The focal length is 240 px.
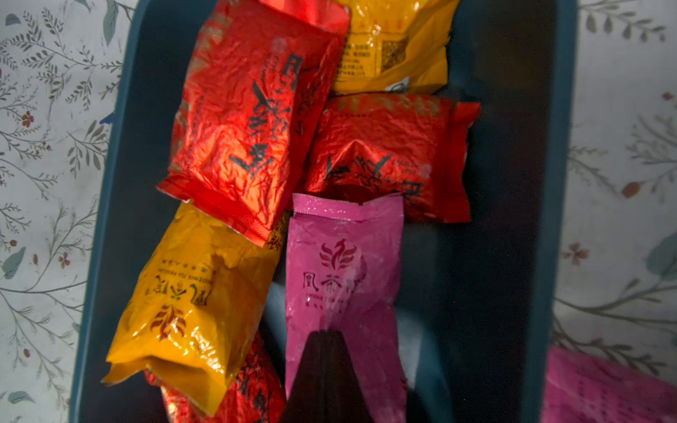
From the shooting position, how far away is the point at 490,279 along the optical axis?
0.294 ft

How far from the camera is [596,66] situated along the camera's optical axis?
127 mm

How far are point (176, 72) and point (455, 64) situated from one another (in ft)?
0.445

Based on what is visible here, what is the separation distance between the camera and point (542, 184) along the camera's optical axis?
6.9cm

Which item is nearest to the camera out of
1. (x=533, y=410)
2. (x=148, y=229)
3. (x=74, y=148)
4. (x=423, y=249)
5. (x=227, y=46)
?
(x=533, y=410)

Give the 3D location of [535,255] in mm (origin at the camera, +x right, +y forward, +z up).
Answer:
(54, 69, -11)

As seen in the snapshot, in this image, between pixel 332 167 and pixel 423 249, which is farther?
pixel 423 249

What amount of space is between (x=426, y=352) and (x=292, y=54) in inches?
5.74

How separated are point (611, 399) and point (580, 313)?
3.5 centimetres

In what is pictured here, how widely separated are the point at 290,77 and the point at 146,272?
94 mm

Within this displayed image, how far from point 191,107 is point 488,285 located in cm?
12.6

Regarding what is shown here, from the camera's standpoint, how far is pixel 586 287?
12.4cm

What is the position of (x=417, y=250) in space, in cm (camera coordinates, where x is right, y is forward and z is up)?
(4.3, 13.4, -2.0)

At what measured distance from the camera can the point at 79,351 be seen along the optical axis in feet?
0.306

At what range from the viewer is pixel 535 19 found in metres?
0.076

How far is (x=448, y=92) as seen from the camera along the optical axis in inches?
5.05

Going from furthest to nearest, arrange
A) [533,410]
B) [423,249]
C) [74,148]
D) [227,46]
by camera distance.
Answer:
[74,148]
[423,249]
[227,46]
[533,410]

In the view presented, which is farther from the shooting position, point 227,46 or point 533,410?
point 227,46

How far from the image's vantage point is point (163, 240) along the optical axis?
0.104 meters

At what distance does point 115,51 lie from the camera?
0.182m

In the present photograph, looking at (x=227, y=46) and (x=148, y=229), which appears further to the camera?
(x=148, y=229)

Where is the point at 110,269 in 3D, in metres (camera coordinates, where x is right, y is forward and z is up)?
(-0.097, 0.097, -0.023)

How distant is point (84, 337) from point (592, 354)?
0.748ft
